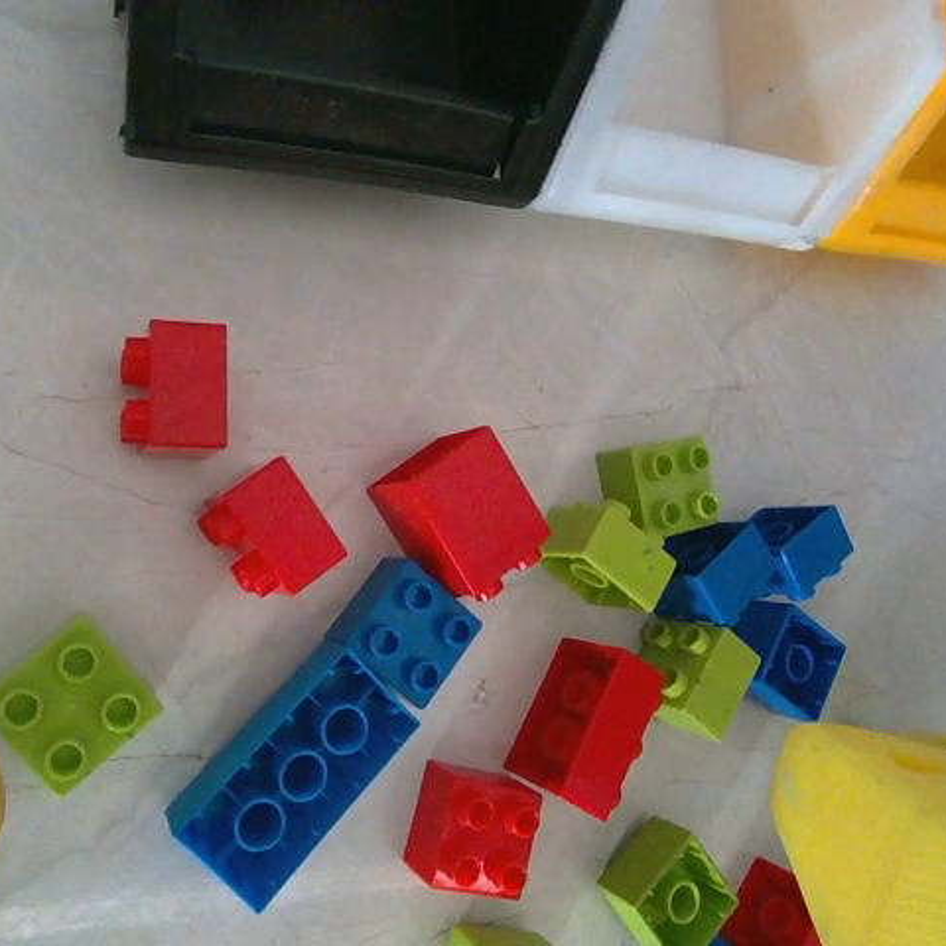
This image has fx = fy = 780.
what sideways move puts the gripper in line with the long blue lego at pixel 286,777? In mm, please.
Close to 25 millimeters to the left.
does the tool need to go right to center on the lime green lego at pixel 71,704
No
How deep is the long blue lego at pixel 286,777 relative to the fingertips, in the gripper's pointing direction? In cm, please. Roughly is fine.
Still 8 centimeters.
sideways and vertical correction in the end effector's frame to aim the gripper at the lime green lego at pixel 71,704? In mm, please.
Shift 74 millimeters to the left and 58 millimeters down.
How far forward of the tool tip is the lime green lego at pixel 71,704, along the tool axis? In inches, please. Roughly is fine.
Approximately 3 inches.
